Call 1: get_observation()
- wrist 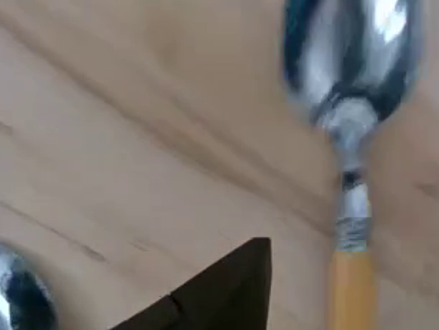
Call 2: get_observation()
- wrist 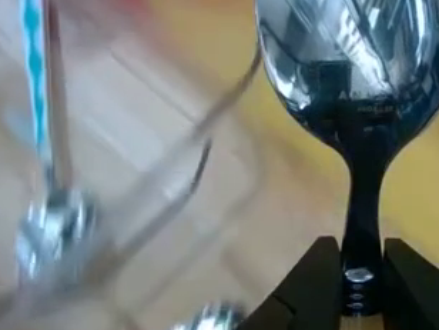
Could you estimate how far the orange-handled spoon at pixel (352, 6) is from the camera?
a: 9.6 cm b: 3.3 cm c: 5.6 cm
a

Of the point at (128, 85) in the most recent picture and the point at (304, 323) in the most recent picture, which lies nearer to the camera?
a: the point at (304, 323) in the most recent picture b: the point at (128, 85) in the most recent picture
a

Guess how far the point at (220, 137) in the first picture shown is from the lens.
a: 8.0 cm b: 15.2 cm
b

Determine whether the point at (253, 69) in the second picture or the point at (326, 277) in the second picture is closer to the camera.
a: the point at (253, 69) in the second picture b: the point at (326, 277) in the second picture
b

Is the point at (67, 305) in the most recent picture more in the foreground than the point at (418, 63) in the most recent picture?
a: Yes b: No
b

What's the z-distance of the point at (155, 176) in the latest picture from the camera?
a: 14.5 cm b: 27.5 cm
b

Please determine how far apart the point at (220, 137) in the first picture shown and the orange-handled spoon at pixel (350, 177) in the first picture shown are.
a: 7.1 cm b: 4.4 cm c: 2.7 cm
b

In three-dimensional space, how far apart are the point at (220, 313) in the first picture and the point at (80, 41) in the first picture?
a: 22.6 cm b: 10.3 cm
b

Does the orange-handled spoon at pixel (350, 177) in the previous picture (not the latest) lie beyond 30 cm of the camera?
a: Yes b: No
b

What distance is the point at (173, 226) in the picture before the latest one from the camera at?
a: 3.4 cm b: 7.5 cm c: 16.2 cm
c

